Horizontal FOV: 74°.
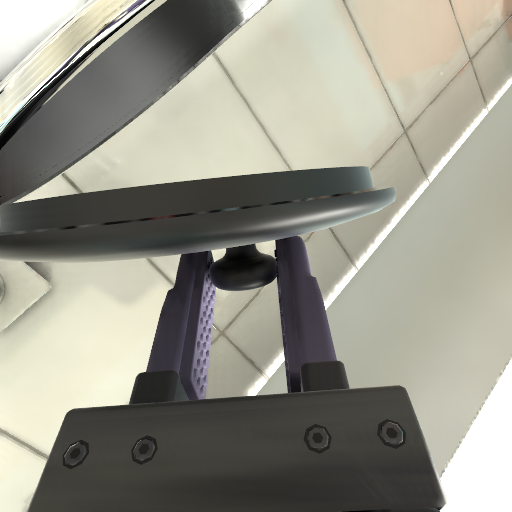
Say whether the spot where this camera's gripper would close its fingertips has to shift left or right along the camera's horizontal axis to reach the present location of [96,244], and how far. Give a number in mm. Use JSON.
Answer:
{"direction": "left", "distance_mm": 21}

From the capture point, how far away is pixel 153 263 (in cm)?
36.4

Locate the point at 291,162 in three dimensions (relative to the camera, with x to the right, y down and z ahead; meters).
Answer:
(0.045, -0.118, 0.430)

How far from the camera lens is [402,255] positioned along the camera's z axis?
45.2cm

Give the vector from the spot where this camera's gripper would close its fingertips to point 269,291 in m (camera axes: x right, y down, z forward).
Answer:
(0.022, 0.045, 0.304)

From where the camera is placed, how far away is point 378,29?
0.473 metres

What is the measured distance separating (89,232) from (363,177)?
60 mm

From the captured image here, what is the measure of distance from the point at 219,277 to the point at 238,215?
0.059m

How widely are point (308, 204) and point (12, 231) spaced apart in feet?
0.189

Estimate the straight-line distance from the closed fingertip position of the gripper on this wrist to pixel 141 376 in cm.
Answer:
6.1

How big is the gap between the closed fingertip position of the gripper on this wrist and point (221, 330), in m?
0.296

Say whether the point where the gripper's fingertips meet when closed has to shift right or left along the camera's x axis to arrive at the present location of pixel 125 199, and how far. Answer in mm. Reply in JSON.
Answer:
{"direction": "left", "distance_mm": 18}

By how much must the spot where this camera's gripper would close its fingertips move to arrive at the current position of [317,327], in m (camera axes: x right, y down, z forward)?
(0.021, 0.019, -0.040)

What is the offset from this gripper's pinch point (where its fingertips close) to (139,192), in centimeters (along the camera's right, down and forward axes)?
(-1.5, -1.1, -7.3)

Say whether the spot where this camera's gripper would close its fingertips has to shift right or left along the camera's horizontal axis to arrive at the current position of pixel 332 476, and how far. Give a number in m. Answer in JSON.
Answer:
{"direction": "right", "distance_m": 0.017}

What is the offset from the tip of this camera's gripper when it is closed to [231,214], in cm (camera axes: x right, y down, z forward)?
(0.0, -0.7, -7.7)

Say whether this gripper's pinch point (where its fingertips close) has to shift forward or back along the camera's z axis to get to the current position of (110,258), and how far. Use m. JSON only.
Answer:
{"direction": "back", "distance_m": 0.069}

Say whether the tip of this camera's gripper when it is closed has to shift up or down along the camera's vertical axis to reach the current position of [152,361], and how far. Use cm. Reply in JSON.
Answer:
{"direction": "down", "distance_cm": 2.7}

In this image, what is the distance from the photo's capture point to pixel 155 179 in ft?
1.160

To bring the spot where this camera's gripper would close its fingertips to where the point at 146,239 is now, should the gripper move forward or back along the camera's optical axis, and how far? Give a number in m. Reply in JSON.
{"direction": "back", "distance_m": 0.078}
